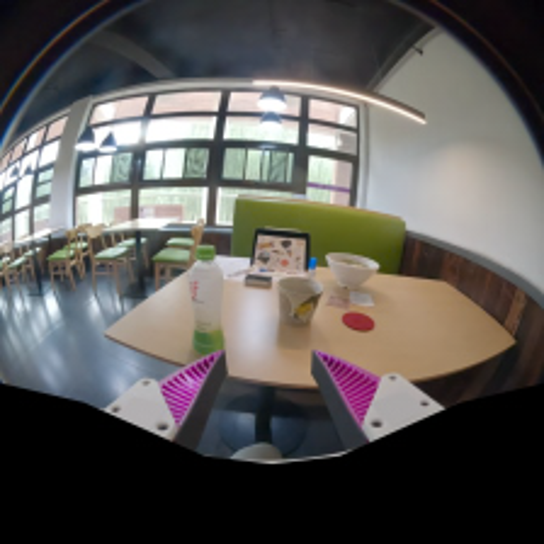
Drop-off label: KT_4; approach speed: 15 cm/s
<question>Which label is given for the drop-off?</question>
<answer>The drop-off label is KT_4.</answer>
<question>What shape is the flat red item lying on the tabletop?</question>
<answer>The flat red item is round.</answer>
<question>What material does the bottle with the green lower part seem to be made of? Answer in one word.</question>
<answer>Plastic</answer>
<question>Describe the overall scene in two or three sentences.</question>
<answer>The view shows a café-like dining area with a light wooden table holding a bottle, a cup, a bowl and a laptop or tablet covered in stickers. Behind it are a green bench back, more tables and chairs, and large paned windows. Two gripper fingers with bright magenta ribbing reach in from the bottom.</answer>
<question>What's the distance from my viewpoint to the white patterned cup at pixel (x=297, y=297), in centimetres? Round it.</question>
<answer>43 centimeters</answer>
